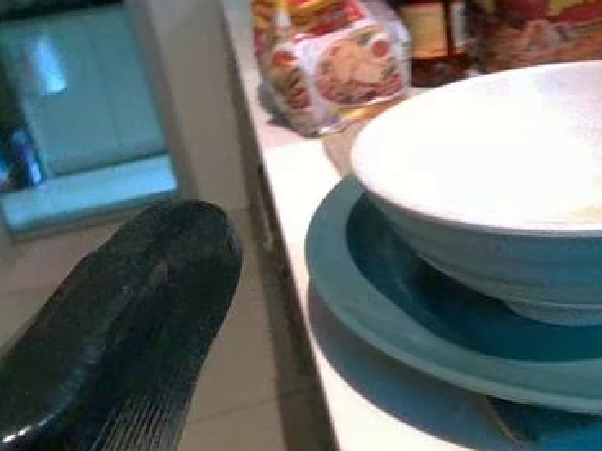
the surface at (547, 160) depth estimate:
11 in
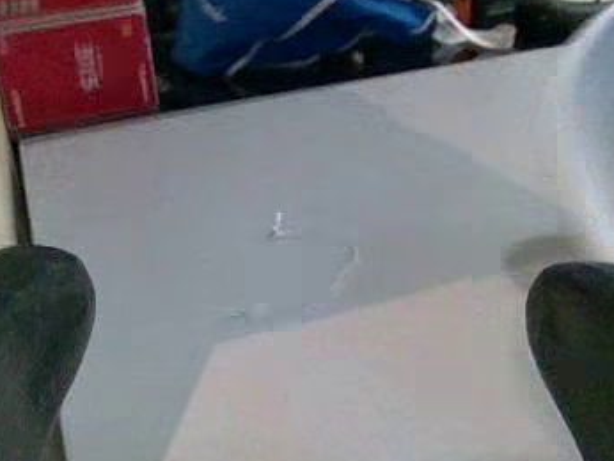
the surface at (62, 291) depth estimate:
4 in
